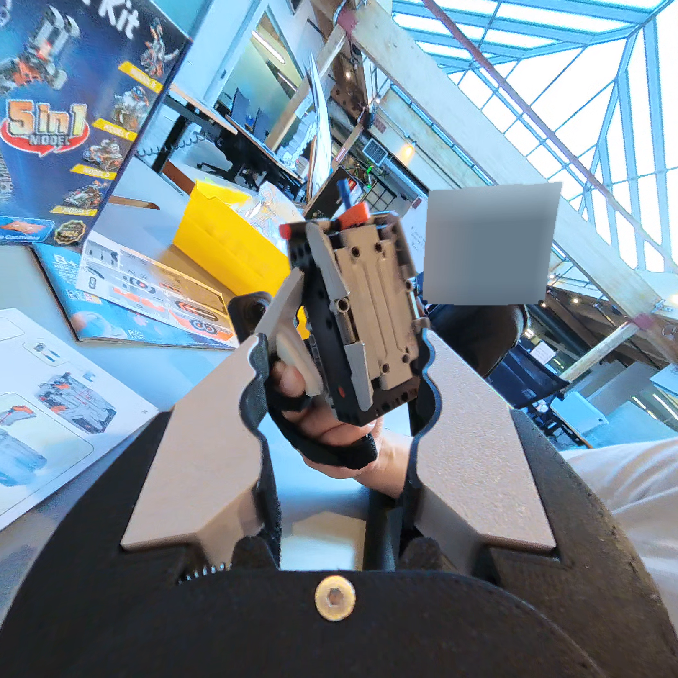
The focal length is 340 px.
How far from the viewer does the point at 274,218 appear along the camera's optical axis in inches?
24.19

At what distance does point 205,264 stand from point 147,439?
49.6cm

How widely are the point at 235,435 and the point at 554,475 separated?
0.073 metres

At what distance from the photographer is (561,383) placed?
1.224 m

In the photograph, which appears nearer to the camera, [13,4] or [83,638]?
[83,638]

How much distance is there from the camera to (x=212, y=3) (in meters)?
5.210

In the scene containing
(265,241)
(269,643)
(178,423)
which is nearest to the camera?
(269,643)

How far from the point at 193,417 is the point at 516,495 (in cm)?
7.8

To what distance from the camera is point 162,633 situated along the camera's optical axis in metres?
0.044

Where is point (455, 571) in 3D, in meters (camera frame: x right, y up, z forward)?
(0.024, -0.047, 0.064)

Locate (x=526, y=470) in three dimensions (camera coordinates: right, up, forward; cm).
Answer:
(4.1, -2.9, 7.1)

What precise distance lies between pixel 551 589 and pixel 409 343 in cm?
15.0

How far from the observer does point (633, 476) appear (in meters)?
0.316

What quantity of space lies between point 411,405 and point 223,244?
66.1 cm

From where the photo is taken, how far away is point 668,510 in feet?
0.888

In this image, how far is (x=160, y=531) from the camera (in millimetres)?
61

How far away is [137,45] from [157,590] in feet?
1.171

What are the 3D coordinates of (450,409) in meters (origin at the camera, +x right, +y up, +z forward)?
(0.030, -0.019, 0.089)

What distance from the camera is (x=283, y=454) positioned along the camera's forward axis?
0.326 metres

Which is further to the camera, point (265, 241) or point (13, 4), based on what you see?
point (265, 241)

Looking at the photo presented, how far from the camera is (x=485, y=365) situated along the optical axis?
110.2cm

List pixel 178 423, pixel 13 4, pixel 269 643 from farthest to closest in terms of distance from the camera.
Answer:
pixel 13 4 > pixel 178 423 > pixel 269 643

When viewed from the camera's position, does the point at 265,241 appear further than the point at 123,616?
Yes
